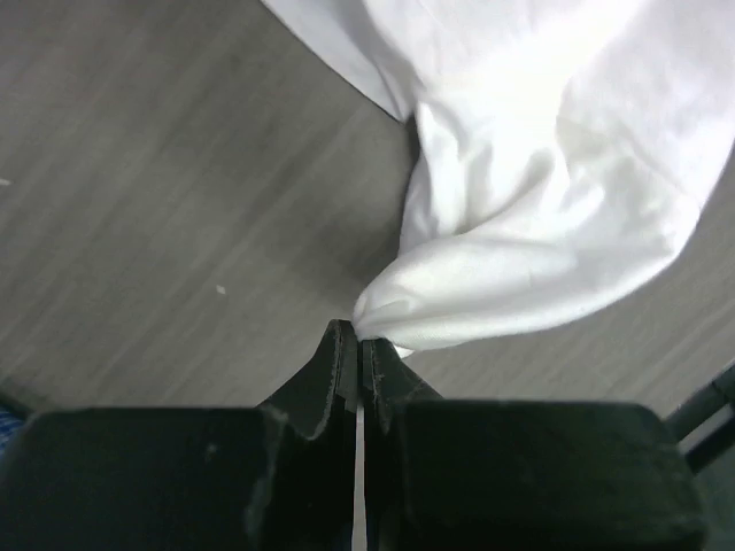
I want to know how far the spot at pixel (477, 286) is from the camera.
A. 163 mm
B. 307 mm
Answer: A.
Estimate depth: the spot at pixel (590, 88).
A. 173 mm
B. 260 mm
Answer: A.
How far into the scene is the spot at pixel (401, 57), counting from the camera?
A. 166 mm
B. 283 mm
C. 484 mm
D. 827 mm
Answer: A.
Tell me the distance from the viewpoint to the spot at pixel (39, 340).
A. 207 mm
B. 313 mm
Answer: A.
